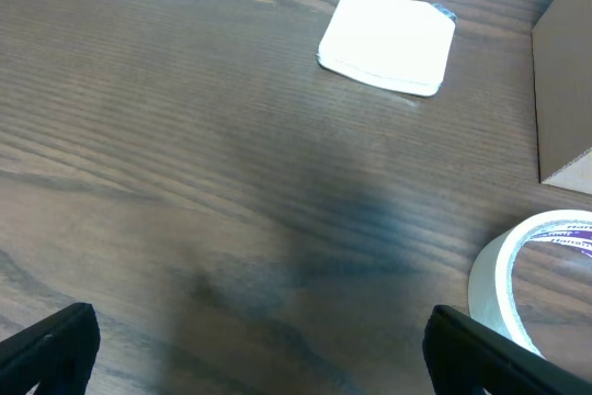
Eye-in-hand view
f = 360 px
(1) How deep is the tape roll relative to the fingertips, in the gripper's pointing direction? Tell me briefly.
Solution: 7.6 centimetres in the pointing direction.
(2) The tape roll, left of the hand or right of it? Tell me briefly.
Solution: Right, judging by the image.
